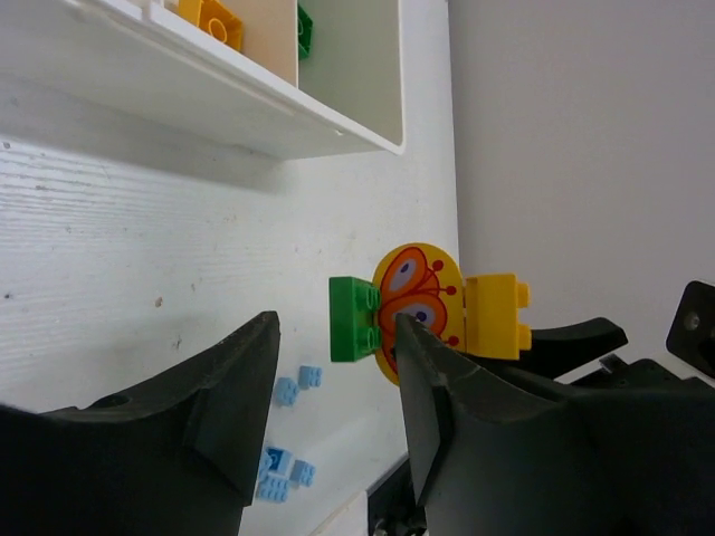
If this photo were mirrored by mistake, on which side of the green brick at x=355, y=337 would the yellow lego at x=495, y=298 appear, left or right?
left
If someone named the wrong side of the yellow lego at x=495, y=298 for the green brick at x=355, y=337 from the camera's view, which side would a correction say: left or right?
left
